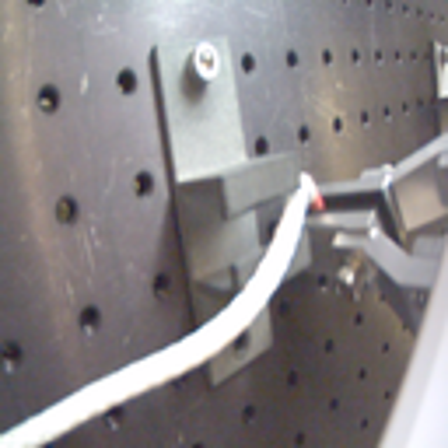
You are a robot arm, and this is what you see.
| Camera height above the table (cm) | 10 |
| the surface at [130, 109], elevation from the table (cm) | 0 |
